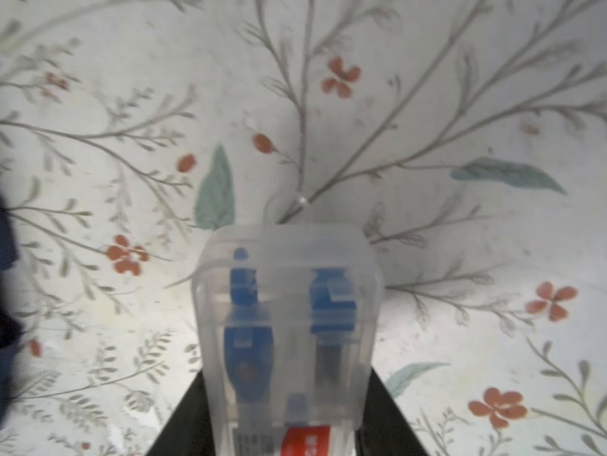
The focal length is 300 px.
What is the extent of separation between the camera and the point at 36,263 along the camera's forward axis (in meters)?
0.133

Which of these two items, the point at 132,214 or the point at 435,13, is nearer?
the point at 435,13

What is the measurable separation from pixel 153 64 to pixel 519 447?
19.8 cm

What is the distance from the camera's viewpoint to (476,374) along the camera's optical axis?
122 mm

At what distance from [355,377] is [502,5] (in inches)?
4.14

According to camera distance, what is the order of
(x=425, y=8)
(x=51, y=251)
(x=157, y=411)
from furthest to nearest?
1. (x=157, y=411)
2. (x=51, y=251)
3. (x=425, y=8)

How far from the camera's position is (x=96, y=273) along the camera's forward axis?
0.130 m

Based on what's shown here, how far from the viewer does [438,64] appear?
91mm

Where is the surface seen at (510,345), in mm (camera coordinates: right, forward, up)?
(77, 117, -40)

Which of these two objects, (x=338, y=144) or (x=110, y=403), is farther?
(x=110, y=403)

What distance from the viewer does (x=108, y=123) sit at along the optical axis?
108 mm

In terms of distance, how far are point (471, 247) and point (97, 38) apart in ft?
0.489

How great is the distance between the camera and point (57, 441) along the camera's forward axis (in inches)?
6.64

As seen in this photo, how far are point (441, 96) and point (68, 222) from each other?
152mm

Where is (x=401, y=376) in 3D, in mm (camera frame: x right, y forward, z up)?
(40, 127, -57)

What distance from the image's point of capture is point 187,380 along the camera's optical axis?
142 mm

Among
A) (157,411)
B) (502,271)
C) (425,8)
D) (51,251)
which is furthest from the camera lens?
(157,411)

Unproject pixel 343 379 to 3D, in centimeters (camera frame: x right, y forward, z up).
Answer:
(1.0, 7.7, -3.5)

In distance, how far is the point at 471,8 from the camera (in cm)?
8.6

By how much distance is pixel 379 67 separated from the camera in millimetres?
93

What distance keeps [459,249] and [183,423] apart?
0.098 meters

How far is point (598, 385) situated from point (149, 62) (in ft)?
0.644
